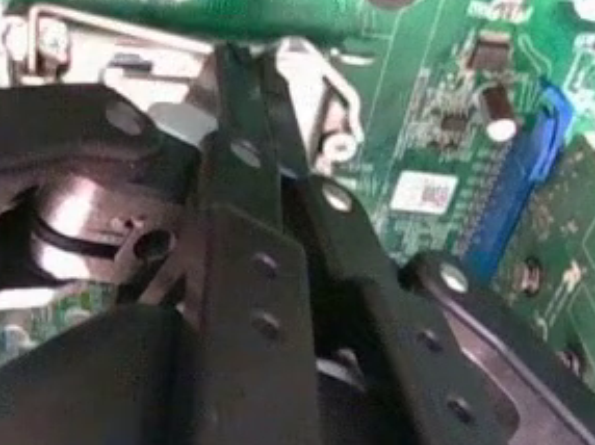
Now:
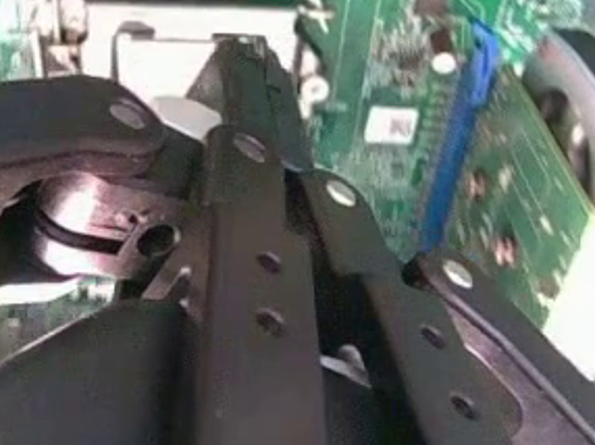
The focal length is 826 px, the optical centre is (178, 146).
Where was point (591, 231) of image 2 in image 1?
out of view
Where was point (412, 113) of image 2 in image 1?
[451, 181]
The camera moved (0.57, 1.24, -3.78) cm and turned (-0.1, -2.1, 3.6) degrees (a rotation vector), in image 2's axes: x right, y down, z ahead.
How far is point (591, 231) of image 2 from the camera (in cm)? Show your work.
In image 1: out of view, so can't triangulate
Estimated depth ≈ 15.1 cm
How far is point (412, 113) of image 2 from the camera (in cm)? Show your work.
In image 1: (451, 181)
Lens distortion: small
With the camera's turn undone = (451, 181) rotated by (0.1, 2.1, -3.6) degrees = (487, 162)
Disparity in x = 487 - 412 = 75 px
Pixels from centre = 487 - 178 = 309 px
Depth = (focal length × move right - pixels from centre × move ahead) / disparity = (826 × 0.57 - 309 × (-3.78)) / 75 = (470.82 - (-1168.02)) / 75 = 1638.84 / 75 = 21.9 cm
